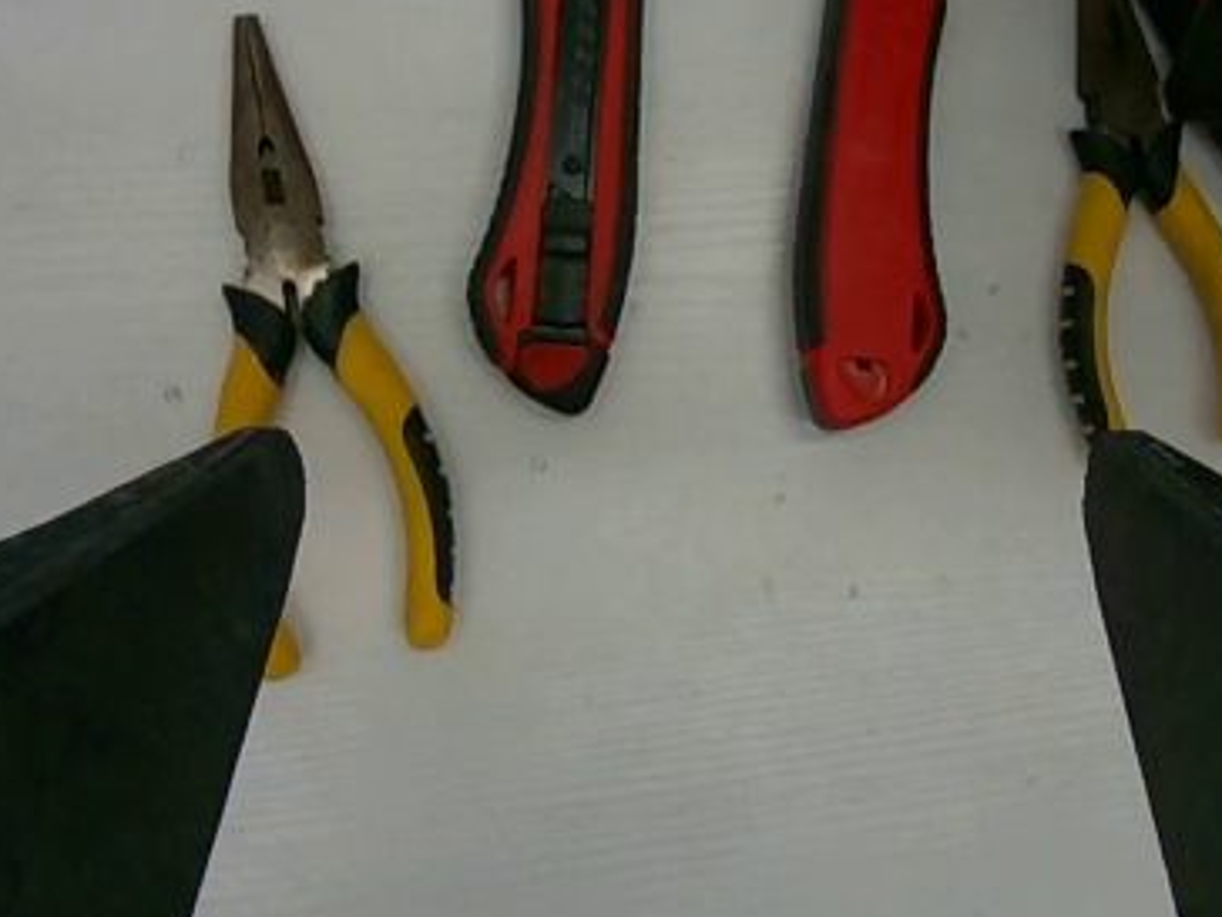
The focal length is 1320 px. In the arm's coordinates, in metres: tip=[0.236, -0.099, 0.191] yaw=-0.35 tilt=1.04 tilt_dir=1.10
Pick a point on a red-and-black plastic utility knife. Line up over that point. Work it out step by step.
Red-and-black plastic utility knife: pixel (548, 277)
Spot straight below the gripper: (578, 483)
Error right in the image ≈ -0.010 m
Error up in the image ≈ 0.050 m
Image right, in the arm's axes = (cos(yaw), sin(yaw)) = (cos(-0.35), sin(-0.35)) = (0.939, -0.343)
Image up, in the arm's axes = (-sin(yaw), cos(yaw)) = (0.343, 0.939)
Move = error right × image right + error up × image up = -0.010 × (0.939, -0.343) + 0.050 × (0.343, 0.939) = (0.008, 0.050) m
Goal = tip + move = (0.236, -0.099) + (0.008, 0.050) = (0.244, -0.049) m
Length of the move = √(0.008² + 0.050²) = 0.051 m
Already lined up (within 0.02 m)? 0.051 ≥ 0.02, so no
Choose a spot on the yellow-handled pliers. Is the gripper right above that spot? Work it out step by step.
Yellow-handled pliers: pixel (287, 297)
Spot straight below the gripper: (578, 483)
Error right in the image ≈ -0.073 m
Error up in the image ≈ 0.045 m
Image right, in the arm's axes = (cos(yaw), sin(yaw)) = (cos(-0.35), sin(-0.35)) = (0.939, -0.343)
Image up, in the arm's axes = (-sin(yaw), cos(yaw)) = (0.343, 0.939)
Move = error right × image right + error up × image up = -0.073 × (0.939, -0.343) + 0.045 × (0.343, 0.939) = (-0.053, 0.067) m
Goal = tip + move = (0.236, -0.099) + (-0.053, 0.067) = (0.183, -0.032) m
Length of the move = √((-0.053)² + 0.067²) = 0.085 m
Lined up (within 0.02 m)? 0.085 ≥ 0.02, so no
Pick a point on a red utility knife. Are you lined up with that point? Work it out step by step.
Red utility knife: pixel (871, 314)
Spot straight below the gripper: (578, 483)
Error right in the image ≈ 0.073 m
Error up in the image ≈ 0.043 m
Image right, in the arm's axes = (cos(yaw), sin(yaw)) = (cos(-0.35), sin(-0.35)) = (0.939, -0.343)
Image up, in the arm's axes = (-sin(yaw), cos(yaw)) = (0.343, 0.939)
Move = error right × image right + error up × image up = 0.073 × (0.939, -0.343) + 0.043 × (0.343, 0.939) = (0.083, 0.015) m
Goal = tip + move = (0.236, -0.099) + (0.083, 0.015) = (0.319, -0.084) m
Length of the move = √(0.083² + 0.015²) = 0.084 m
Lined up (within 0.02 m)? 0.084 ≥ 0.02, so no
